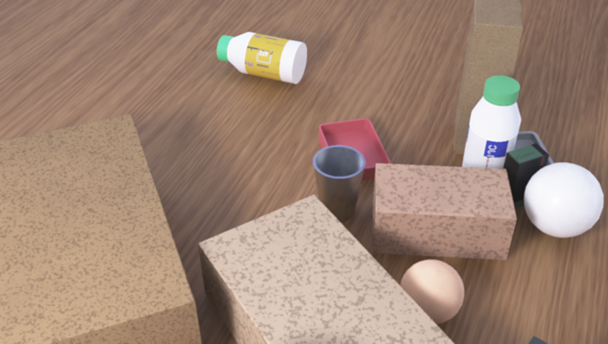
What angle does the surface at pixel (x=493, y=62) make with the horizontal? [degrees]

90 deg

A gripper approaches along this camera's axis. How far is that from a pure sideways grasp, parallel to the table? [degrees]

40 deg

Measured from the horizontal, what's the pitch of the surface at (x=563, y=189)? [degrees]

36 deg

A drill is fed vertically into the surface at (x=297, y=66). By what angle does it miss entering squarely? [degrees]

90 deg

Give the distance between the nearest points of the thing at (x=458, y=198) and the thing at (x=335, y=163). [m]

0.011 metres

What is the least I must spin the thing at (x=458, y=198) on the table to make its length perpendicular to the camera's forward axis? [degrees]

4 deg

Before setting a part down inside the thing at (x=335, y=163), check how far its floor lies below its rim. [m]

0.051 metres

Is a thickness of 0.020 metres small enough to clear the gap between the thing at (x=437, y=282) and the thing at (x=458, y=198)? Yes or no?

yes

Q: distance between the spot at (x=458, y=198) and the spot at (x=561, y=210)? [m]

0.087 metres

